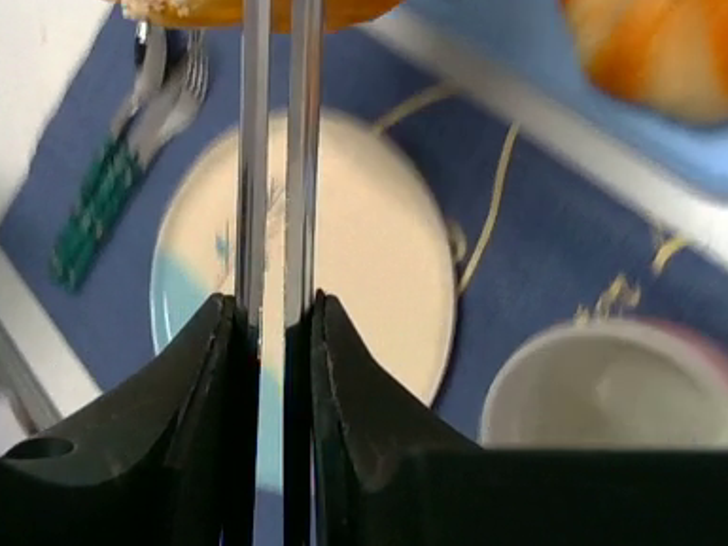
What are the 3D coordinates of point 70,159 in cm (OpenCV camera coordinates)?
(-21.7, -8.4, 53.0)

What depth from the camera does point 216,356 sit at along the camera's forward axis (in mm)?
107

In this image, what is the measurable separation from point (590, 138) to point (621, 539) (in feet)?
1.085

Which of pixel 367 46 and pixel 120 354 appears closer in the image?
pixel 367 46

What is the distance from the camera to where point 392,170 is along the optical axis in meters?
0.386

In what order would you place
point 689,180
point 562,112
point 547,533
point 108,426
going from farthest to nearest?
1. point 562,112
2. point 689,180
3. point 108,426
4. point 547,533

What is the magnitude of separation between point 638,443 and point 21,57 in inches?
20.89

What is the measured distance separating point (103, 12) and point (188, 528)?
1.734 feet

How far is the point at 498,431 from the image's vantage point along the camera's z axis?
261mm

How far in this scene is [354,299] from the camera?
399mm

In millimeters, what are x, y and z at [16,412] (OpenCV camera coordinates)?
(-272, 109, 565)

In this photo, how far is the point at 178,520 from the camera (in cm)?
7.1

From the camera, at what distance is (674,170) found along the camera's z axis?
320mm

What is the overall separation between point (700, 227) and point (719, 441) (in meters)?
0.087

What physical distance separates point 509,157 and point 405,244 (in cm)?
6.8

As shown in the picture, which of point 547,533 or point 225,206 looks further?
point 225,206

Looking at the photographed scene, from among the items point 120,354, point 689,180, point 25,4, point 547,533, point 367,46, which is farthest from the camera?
point 25,4

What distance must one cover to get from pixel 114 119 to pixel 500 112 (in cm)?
28.0

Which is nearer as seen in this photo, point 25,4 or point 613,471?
point 613,471

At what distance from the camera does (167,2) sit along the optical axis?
178 mm

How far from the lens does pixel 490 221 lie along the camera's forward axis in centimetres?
36.2

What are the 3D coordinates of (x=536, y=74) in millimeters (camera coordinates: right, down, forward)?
(81, -94, 351)

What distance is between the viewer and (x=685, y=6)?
277 mm
